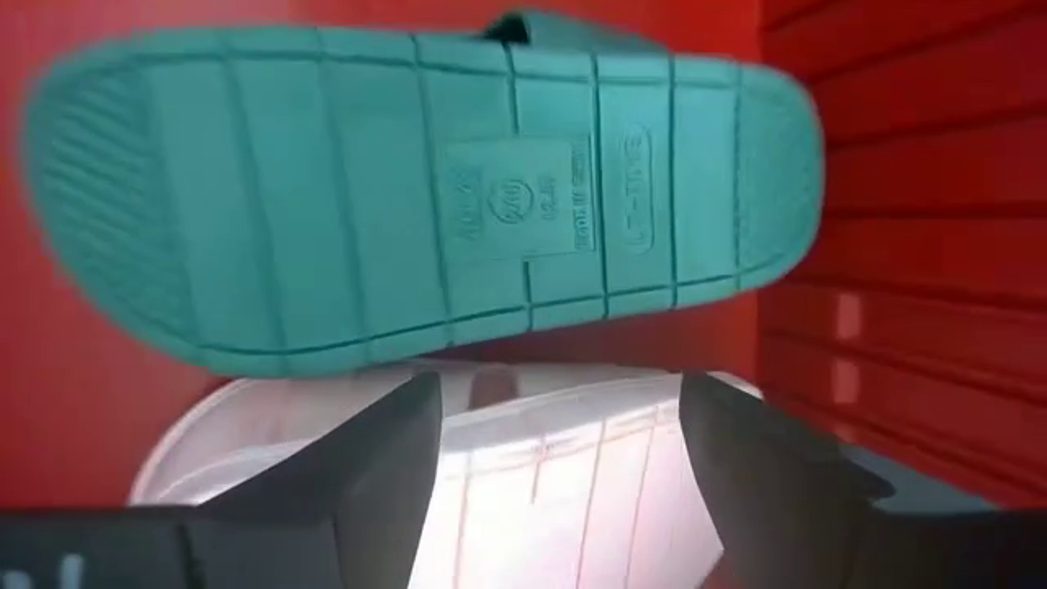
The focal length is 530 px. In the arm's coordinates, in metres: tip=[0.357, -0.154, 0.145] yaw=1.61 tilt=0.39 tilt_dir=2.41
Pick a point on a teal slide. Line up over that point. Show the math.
Teal slide: at (339, 198)
Going straight down, the gripper lands at: (497, 340)
Offset right in the image ≈ -0.046 m
Offset up in the image ≈ 0.043 m
Image right, in the arm's axes = (cos(yaw), sin(yaw)) = (cos(1.61), sin(1.61)) = (-0.039, 0.999)
Image up, in the arm's axes = (-sin(yaw), cos(yaw)) = (-0.999, -0.039)
Move = offset right * image right + offset up * image up = -0.046 * (-0.039, 0.999) + 0.043 * (-0.999, -0.039) = (-0.041, -0.048) m
New position = tip + move = (0.357, -0.154) + (-0.041, -0.048) = (0.316, -0.202) m
Distance to move = sqrt((-0.041)^2 + (-0.048)^2) = 0.063 m
Lined up already (within 0.02 m)? 0.063 >= 0.02, so no
